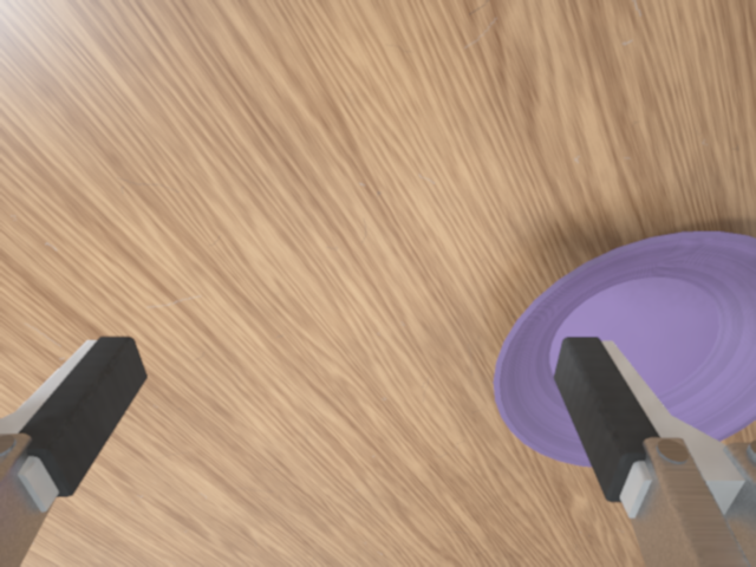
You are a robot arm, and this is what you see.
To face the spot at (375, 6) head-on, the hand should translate 0.2in to the right and 2.7in up.
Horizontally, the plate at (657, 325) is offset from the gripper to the right.
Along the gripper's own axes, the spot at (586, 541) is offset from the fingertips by 6.3in to the right, 10.8in down and 4.6in forward.
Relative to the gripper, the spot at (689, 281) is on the right.
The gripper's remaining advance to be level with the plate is 4.3in.
